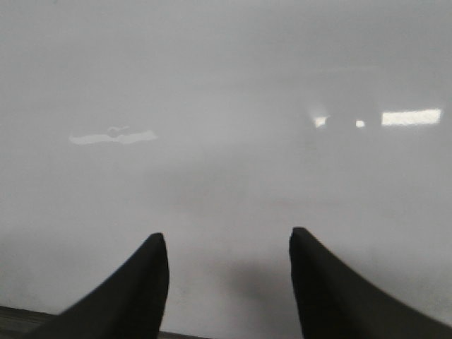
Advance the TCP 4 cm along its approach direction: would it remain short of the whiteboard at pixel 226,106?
yep

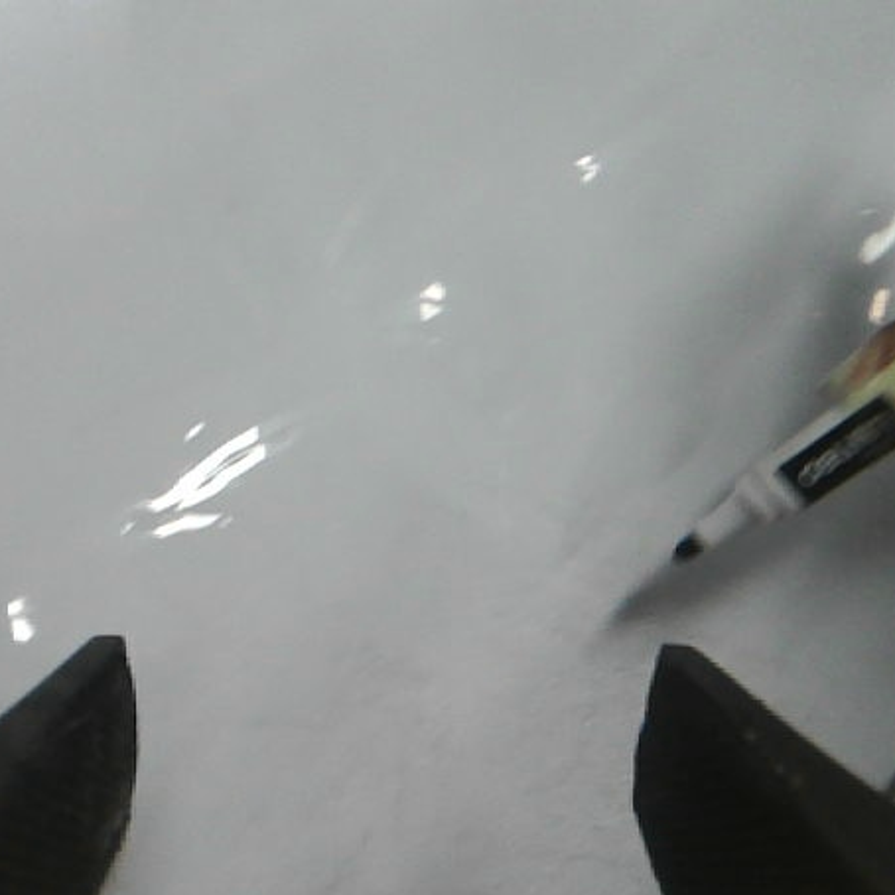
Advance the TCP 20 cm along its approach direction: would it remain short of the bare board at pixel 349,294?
nope

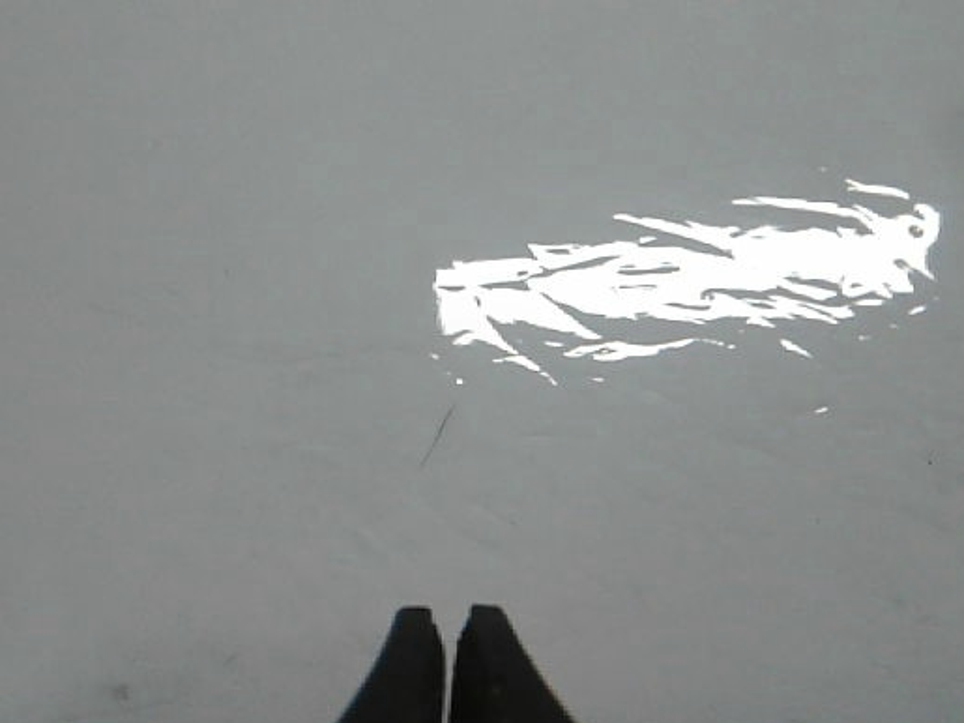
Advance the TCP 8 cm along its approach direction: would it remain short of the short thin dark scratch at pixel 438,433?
yep

